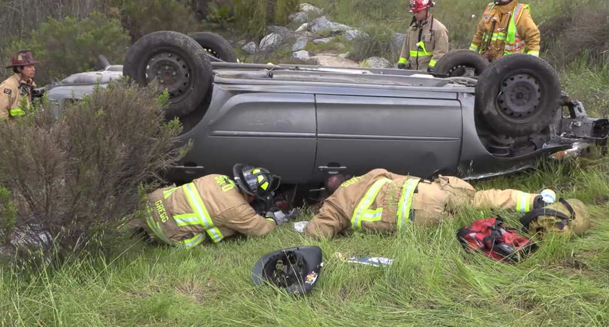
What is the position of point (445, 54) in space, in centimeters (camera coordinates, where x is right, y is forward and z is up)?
(166, 616, 129)

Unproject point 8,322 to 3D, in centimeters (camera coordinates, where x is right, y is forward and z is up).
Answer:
(-140, 256, -75)

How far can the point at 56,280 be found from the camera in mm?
2928

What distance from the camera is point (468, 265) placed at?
318 cm

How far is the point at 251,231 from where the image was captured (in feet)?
12.7

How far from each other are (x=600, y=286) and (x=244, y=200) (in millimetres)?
2337

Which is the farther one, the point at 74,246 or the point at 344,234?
the point at 344,234

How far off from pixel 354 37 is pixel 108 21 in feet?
22.2

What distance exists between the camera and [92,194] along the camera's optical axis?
10.5 feet

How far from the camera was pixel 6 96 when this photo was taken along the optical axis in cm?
549

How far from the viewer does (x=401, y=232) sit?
11.7 ft

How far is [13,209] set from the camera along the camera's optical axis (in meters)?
2.78

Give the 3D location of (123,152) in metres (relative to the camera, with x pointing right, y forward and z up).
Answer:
(-1.13, 3.34, 0.07)

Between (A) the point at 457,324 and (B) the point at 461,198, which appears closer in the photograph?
(A) the point at 457,324

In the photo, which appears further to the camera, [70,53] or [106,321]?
[70,53]

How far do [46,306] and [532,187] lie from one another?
12.4 feet

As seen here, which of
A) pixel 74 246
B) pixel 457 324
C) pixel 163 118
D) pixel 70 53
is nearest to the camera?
pixel 457 324

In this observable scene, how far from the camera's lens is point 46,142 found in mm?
2951

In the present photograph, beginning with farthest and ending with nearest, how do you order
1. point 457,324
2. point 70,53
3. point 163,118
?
point 70,53
point 163,118
point 457,324

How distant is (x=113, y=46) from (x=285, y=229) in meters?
5.71

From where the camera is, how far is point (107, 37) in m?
8.21

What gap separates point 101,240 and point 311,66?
2968mm

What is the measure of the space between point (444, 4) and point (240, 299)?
47.8 ft
